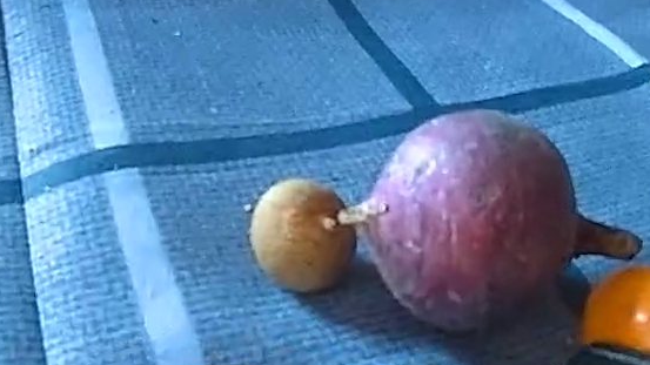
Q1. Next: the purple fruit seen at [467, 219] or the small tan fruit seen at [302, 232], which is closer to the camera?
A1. The purple fruit is closest.

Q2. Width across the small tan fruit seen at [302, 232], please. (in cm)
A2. It measures about 2.6 centimetres.

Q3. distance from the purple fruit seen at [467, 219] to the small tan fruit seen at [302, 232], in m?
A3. Straight line: 0.041 metres.

